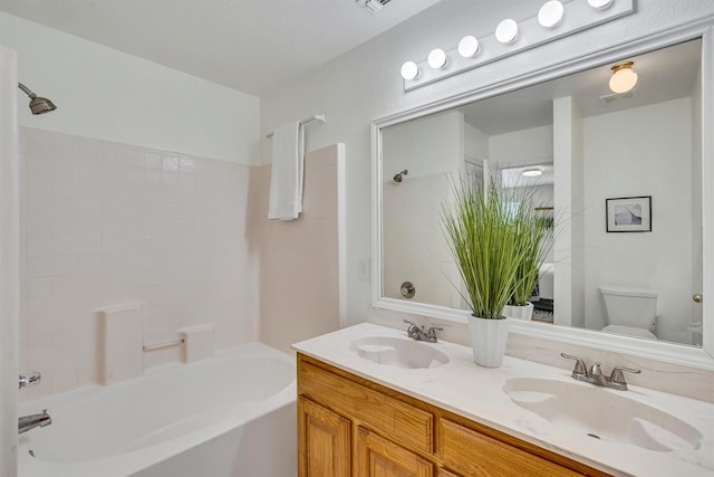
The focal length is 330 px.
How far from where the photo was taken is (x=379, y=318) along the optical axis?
5.92 feet

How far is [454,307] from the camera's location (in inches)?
60.1

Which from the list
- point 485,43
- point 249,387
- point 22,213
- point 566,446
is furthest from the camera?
point 249,387

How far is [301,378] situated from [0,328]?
1000mm

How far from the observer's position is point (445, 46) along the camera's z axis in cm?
153

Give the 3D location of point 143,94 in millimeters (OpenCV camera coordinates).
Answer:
(-1335, -899, 2070)

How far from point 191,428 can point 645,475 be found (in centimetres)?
223

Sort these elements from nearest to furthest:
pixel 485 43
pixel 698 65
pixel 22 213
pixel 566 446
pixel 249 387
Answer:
pixel 566 446, pixel 698 65, pixel 485 43, pixel 22 213, pixel 249 387

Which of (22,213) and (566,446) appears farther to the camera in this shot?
(22,213)

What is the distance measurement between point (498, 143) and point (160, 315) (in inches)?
86.3

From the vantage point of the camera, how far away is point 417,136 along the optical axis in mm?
1680

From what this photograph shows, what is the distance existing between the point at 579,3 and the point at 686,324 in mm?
1114

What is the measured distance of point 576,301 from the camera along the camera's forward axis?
3.94 feet

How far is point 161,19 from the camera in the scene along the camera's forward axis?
5.50ft

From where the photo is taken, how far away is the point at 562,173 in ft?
4.02

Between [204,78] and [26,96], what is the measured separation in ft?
3.19

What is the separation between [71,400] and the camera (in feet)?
5.69

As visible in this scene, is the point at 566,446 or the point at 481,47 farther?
the point at 481,47

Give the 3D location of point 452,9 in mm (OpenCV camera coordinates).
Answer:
(433, -1038, 1503)

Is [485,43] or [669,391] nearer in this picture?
[669,391]

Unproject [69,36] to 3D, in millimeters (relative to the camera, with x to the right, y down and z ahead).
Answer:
(-1561, -1097, 1800)

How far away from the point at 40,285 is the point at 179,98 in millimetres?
1359

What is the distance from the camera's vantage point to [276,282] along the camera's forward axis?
2.47 metres
